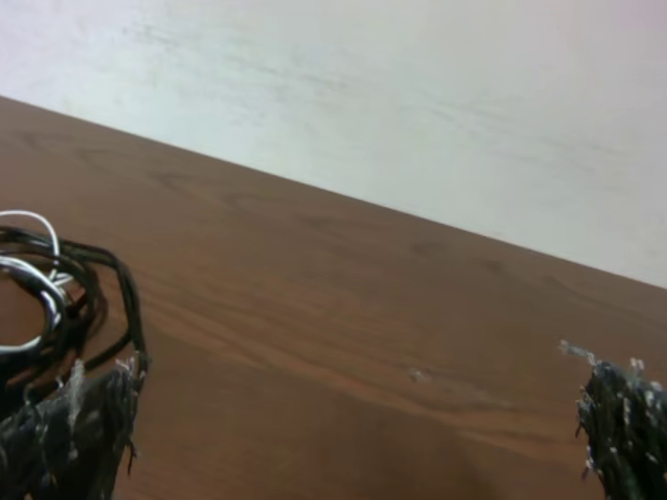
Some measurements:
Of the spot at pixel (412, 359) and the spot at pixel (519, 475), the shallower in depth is the spot at pixel (519, 475).
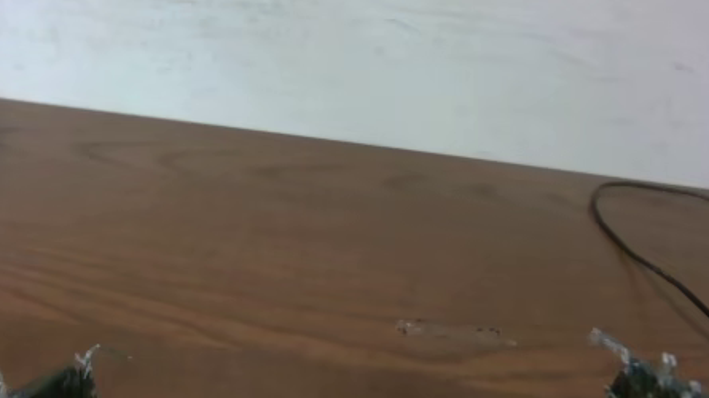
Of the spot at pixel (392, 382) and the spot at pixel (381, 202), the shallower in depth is the spot at pixel (392, 382).
